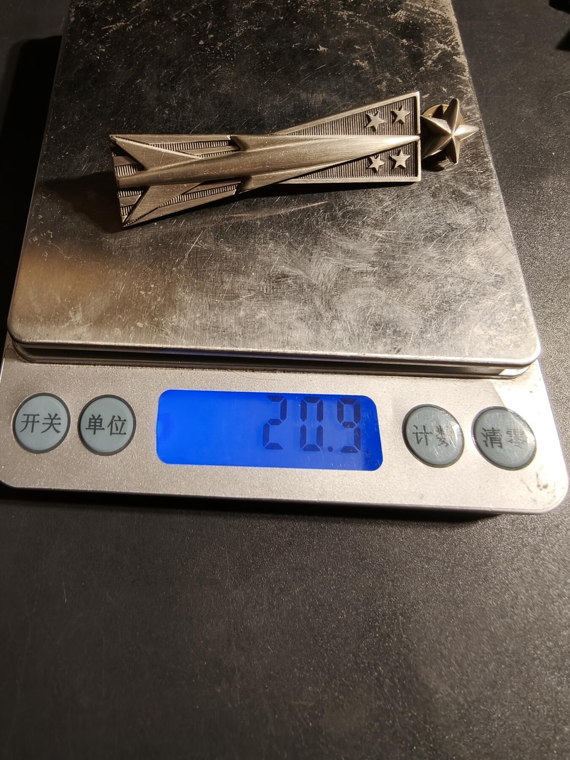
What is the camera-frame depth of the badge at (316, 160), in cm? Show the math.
Edges: (115, 181), (477, 129)
Real span across the line of sight ≈ 7.7 cm
Span in pixels = √((477 - 115)² + (181 - 129)²) = 366 px
Focal length ≈ 500 px
Depth = focal length × real span / span in pixels = 500 × 7.7 / 366 = 10.5 cm
